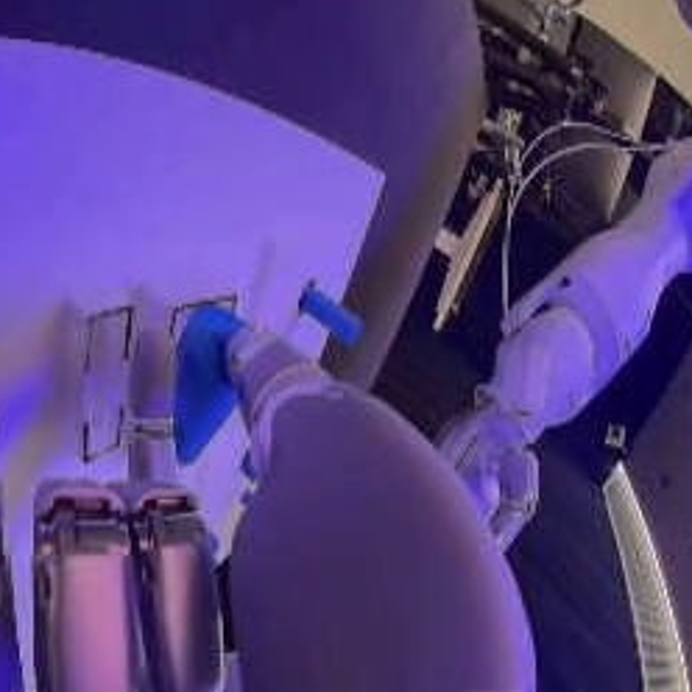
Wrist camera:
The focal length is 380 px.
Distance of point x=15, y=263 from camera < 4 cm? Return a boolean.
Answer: False
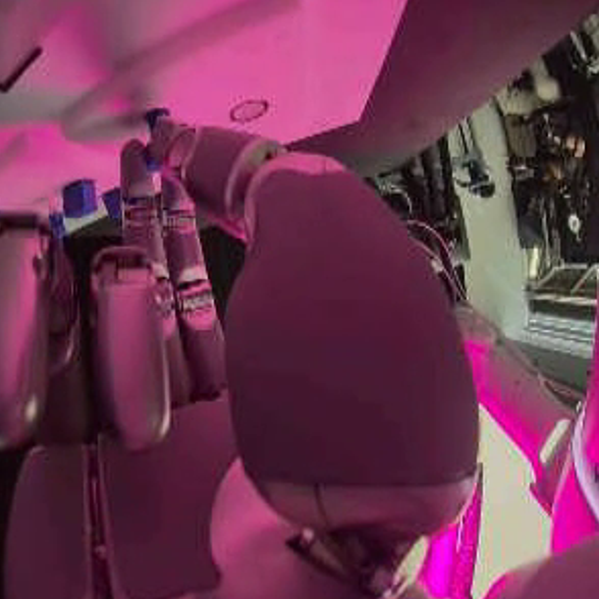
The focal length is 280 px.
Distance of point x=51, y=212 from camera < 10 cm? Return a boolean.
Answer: False
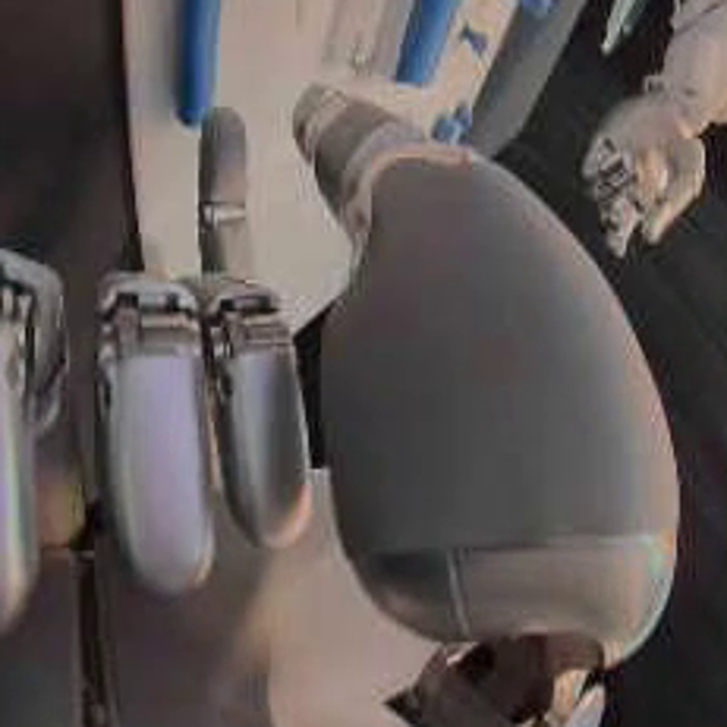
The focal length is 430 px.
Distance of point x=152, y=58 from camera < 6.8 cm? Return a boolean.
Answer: False
